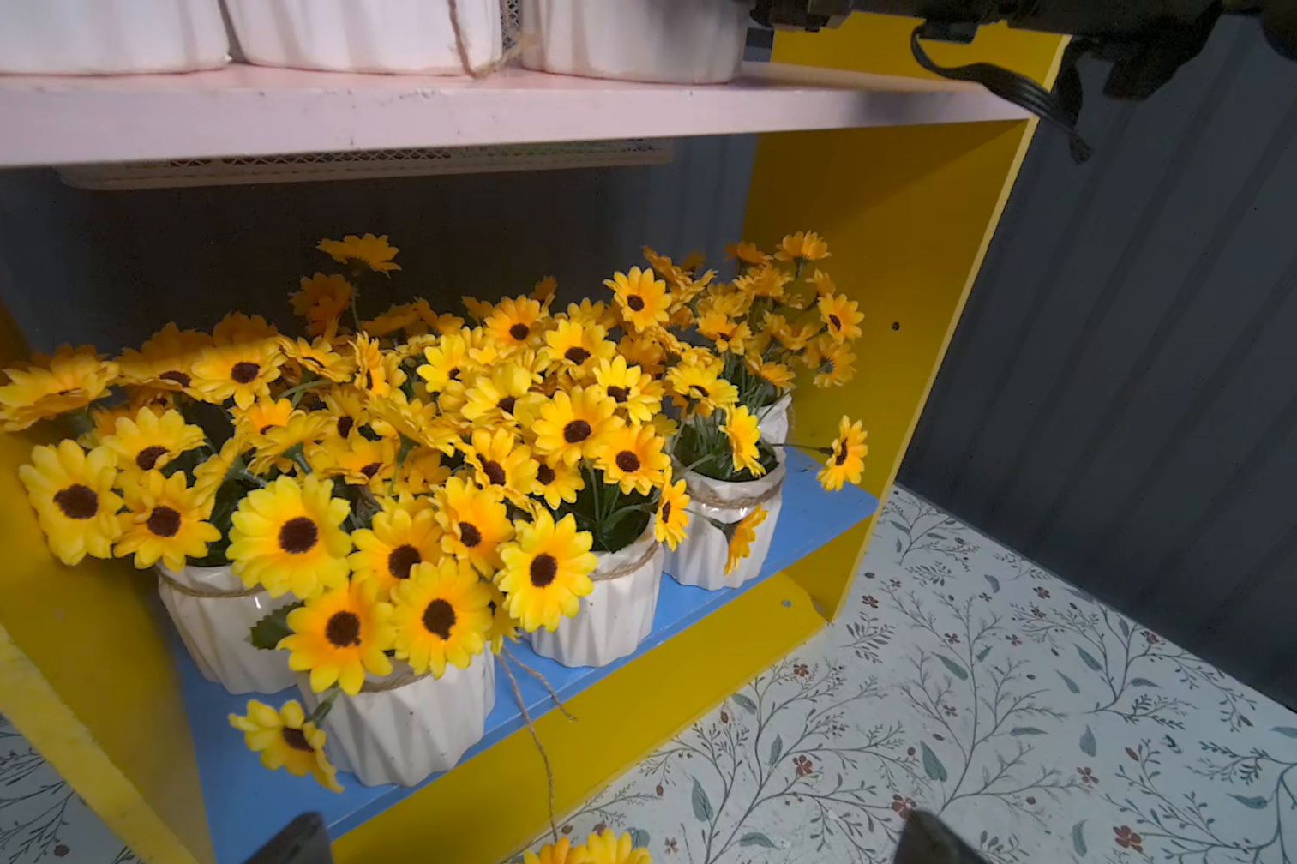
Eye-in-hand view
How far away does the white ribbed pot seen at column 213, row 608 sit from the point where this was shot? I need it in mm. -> Approximately 272 millimetres.
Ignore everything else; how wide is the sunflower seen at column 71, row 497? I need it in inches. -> Approximately 1.1 inches.
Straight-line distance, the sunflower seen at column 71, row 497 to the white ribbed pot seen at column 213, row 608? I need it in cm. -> Approximately 9.1 centimetres.
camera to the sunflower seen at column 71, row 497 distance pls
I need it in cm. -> Approximately 19.4 centimetres.
